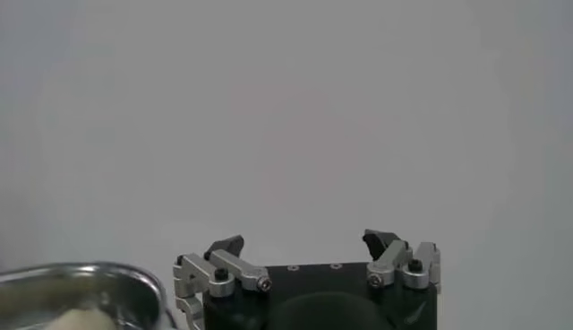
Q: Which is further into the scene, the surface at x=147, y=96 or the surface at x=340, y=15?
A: The surface at x=147, y=96.
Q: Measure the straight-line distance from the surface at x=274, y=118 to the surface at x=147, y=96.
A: 0.265 m.
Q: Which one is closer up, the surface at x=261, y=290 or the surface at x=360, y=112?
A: The surface at x=261, y=290.
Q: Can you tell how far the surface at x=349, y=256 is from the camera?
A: 0.432 m.
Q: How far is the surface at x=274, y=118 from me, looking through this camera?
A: 0.456 m.
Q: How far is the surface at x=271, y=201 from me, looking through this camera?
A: 0.472 m.
